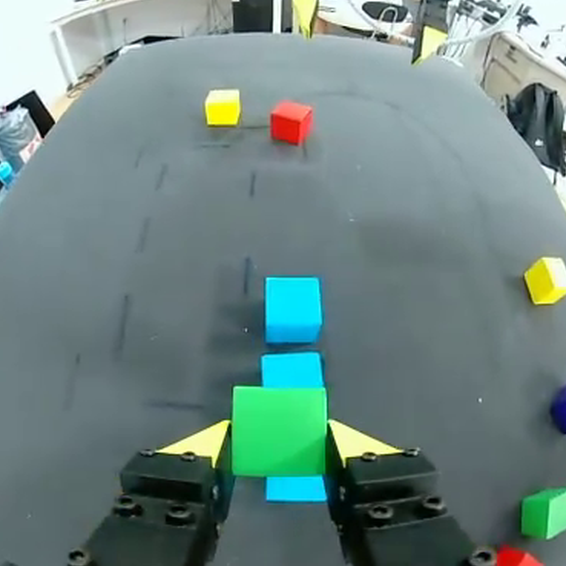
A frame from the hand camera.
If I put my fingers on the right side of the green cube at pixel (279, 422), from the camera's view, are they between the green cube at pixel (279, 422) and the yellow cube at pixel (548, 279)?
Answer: yes
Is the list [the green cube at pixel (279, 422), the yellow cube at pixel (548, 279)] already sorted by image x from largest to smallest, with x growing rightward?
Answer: no
